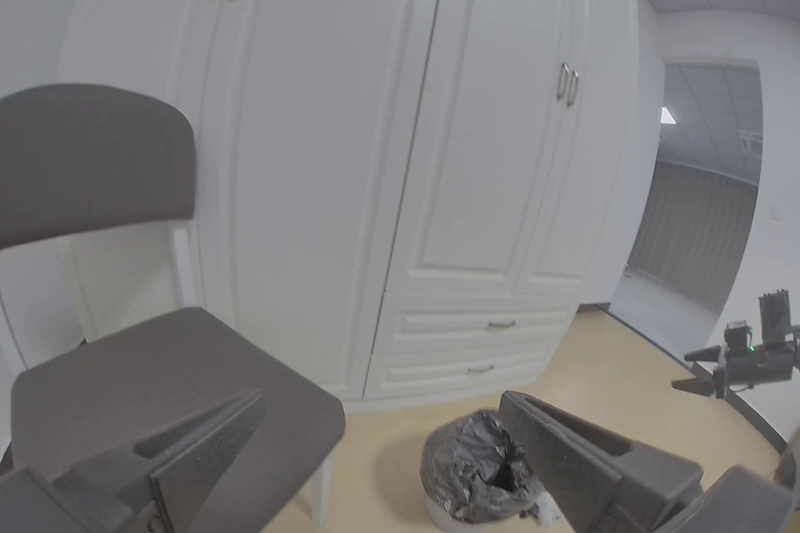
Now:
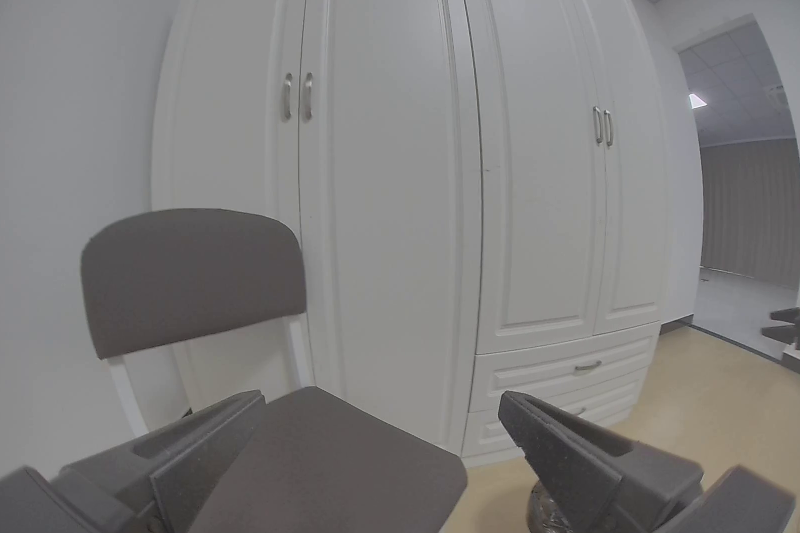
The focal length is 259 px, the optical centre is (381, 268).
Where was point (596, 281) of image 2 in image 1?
[525, 239]
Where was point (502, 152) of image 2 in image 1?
[451, 75]
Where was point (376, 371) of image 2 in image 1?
[271, 297]
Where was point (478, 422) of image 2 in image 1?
[382, 365]
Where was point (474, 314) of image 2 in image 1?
[387, 247]
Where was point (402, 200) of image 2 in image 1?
[322, 102]
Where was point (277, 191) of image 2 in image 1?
[181, 76]
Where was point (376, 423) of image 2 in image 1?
[253, 352]
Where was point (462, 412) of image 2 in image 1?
[365, 353]
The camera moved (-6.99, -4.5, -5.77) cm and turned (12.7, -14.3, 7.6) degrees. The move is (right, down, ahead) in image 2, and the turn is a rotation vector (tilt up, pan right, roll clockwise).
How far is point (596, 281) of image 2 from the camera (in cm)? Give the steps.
Match in image 1: (525, 239)
Lens distortion: too large to triangulate
Depth: about 60.0 cm
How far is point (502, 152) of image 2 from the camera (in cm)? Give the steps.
Match in image 1: (451, 75)
Lens distortion: too large to triangulate
Depth: about 52.9 cm
